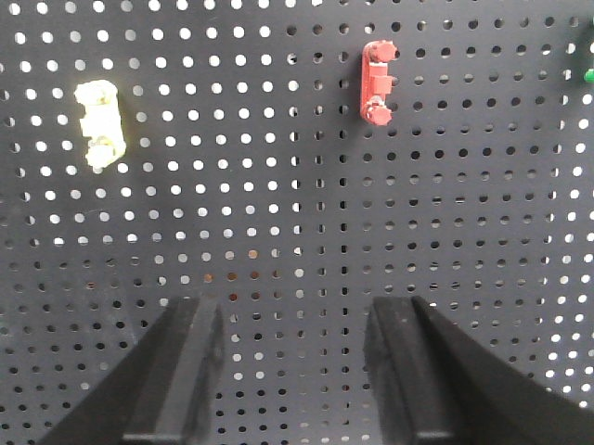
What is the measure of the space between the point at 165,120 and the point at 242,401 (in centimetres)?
21.9

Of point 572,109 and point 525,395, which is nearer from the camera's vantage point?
point 525,395

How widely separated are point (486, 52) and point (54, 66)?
0.272m

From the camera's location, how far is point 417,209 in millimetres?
323

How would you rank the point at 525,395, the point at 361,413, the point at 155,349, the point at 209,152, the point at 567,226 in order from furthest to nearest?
the point at 361,413 > the point at 567,226 > the point at 209,152 > the point at 155,349 > the point at 525,395

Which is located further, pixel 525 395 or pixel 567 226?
pixel 567 226

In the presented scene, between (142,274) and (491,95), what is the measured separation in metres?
0.266

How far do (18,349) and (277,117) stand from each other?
0.828 ft

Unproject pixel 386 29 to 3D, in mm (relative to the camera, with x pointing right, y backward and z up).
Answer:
(57, -291, 113)

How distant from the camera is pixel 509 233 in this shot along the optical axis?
331 millimetres

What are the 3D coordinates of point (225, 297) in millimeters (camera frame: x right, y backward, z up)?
(-50, -331, -64)

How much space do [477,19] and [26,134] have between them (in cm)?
29.5

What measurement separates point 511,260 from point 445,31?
0.550ft

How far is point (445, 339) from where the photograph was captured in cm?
9.0

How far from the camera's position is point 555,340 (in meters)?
0.356

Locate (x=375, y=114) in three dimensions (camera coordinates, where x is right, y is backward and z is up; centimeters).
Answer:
(4.6, -26.7, 5.5)

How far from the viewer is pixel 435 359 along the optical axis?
0.300 ft

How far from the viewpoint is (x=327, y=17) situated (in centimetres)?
28.6

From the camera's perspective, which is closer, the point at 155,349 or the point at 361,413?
the point at 155,349

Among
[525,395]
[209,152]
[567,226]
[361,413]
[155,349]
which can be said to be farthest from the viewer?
[361,413]

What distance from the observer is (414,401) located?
7.9cm

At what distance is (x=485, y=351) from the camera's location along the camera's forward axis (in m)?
0.087

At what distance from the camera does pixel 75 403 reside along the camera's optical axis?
350 mm
